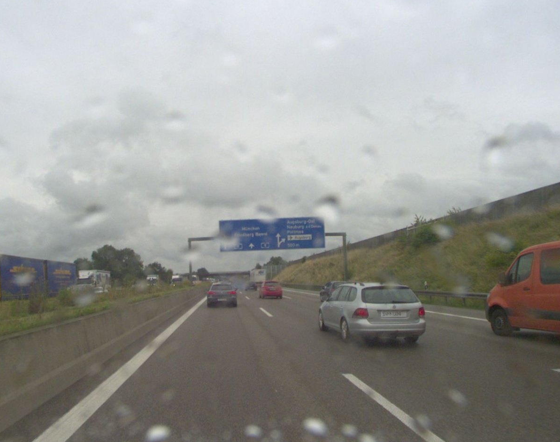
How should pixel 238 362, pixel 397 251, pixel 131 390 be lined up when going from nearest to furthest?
pixel 131 390 < pixel 238 362 < pixel 397 251

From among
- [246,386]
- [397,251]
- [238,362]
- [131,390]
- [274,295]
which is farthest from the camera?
[397,251]

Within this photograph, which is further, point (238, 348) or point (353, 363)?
point (238, 348)

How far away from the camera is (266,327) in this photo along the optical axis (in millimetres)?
14365

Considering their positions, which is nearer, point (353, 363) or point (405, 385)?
point (405, 385)

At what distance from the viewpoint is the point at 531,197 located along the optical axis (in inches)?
1619

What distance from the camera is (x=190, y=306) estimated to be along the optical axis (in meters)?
26.3

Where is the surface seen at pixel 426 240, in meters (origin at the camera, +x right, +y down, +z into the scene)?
(15.19, 2.26, 51.55)

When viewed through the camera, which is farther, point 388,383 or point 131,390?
point 388,383

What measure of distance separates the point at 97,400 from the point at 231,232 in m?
55.8

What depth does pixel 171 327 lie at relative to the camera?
47.2ft

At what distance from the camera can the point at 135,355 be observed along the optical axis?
876cm

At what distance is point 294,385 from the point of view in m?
6.48

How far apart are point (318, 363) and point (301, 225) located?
54275mm

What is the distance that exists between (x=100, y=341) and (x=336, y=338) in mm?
6043

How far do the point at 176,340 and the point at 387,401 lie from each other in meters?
6.79

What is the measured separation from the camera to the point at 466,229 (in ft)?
156

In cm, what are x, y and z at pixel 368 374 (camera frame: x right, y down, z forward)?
(135, 242, 725)

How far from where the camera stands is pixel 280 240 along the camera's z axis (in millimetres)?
61727

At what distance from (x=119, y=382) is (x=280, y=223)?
55.6 m

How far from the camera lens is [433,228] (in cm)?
5107

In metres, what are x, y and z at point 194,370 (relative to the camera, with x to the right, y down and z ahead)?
(-1.47, 2.50, 7.34)

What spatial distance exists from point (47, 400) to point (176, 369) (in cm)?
259
